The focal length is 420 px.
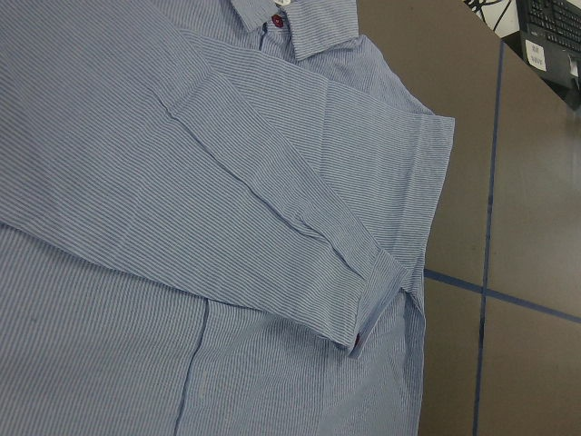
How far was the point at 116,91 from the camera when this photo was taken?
299mm

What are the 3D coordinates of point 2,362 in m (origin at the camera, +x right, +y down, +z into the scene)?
(-0.169, 0.084, 0.246)

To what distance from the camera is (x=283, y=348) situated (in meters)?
0.370

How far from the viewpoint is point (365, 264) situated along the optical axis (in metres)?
0.430

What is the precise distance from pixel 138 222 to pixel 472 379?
1.539 feet

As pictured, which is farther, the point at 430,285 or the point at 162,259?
the point at 430,285

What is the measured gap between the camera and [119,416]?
0.929 feet

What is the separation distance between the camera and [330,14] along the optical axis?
42.3cm

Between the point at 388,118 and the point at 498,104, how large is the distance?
273 mm

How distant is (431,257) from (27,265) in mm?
420

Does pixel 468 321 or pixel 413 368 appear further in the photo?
pixel 468 321

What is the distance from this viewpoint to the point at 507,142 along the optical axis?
25.72 inches

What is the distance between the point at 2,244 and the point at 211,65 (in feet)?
0.666

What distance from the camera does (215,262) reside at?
1.086 ft

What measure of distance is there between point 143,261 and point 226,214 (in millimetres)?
75

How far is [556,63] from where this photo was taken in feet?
2.901

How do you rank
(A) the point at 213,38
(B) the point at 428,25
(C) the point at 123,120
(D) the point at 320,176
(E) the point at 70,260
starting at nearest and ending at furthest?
(E) the point at 70,260 → (C) the point at 123,120 → (A) the point at 213,38 → (D) the point at 320,176 → (B) the point at 428,25

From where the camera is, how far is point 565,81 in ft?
2.975

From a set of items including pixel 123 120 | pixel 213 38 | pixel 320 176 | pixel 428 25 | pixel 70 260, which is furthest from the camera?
pixel 428 25

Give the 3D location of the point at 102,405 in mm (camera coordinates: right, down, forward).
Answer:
(-125, 122, 278)

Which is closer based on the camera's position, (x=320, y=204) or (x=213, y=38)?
(x=213, y=38)

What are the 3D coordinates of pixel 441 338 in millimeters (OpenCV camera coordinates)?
(183, 143, 512)

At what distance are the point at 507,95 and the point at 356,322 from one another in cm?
48.6
